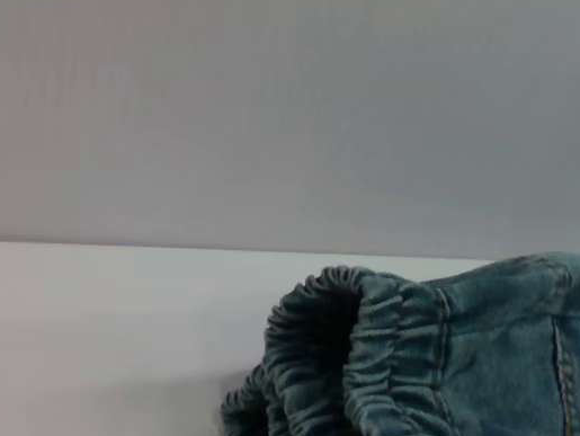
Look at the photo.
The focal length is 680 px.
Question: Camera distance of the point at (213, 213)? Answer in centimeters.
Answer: About 39.5 cm

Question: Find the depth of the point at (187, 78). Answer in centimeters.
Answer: About 33.0 cm

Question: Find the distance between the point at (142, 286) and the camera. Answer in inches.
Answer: About 15.1 in

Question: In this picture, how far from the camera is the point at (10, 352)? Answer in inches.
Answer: About 12.8 in

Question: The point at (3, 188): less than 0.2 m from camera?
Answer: No

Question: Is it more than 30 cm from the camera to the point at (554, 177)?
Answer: Yes

